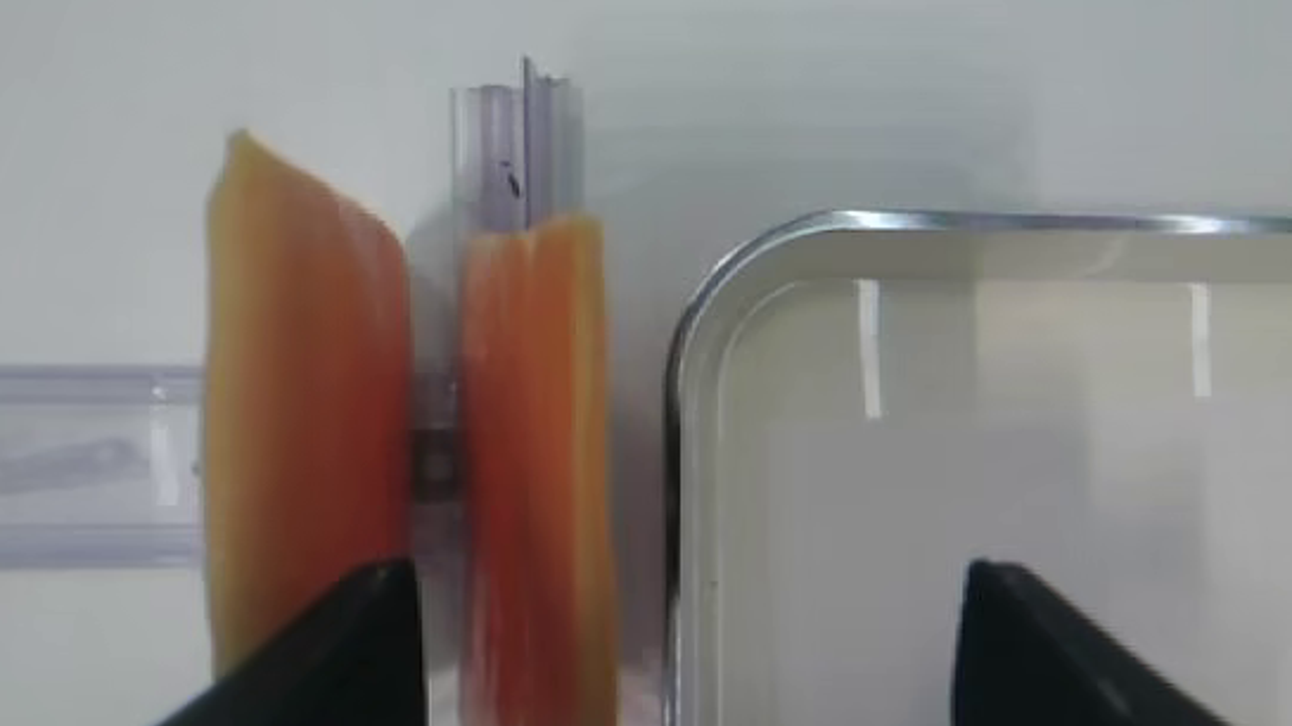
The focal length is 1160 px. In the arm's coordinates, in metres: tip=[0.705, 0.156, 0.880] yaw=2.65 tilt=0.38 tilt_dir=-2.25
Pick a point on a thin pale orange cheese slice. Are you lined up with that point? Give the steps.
Thin pale orange cheese slice: at (541, 674)
Spot straight below the gripper: (649, 496)
Offset right in the image ≈ -0.016 m
Offset up in the image ≈ -0.008 m
Image right, in the arm's axes = (cos(yaw), sin(yaw)) = (cos(2.65), sin(2.65)) = (-0.882, 0.472)
Image up, in the arm's axes = (-sin(yaw), cos(yaw)) = (-0.472, -0.882)
Move = offset right × image right + offset up × image up = -0.016 × (-0.882, 0.472) + (-0.008) × (-0.472, -0.882) = (0.018, 0.000) m
New position = tip + move = (0.705, 0.156) + (0.018, 0.000) = (0.723, 0.156) m
Distance to move = √(0.018² + 0.000²) = 0.018 m
Lined up (within 0.02 m)? 0.018 < 0.02, so yes
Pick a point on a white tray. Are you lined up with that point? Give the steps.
White tray: at (1172, 414)
Spot straight below the gripper: (649, 496)
Offset right in the image ≈ 0.097 m
Offset up in the image ≈ 0.014 m
Image right, in the arm's axes = (cos(yaw), sin(yaw)) = (cos(2.65), sin(2.65)) = (-0.882, 0.472)
Image up, in the arm's axes = (-sin(yaw), cos(yaw)) = (-0.472, -0.882)
Move = offset right × image right + offset up × image up = 0.097 × (-0.882, 0.472) + 0.014 × (-0.472, -0.882) = (-0.092, 0.033) m
New position = tip + move = (0.705, 0.156) + (-0.092, 0.033) = (0.613, 0.189) m
Distance to move = √((-0.092)² + 0.033²) = 0.098 m
Lined up (within 0.02 m)? 0.098 ≥ 0.02, so no
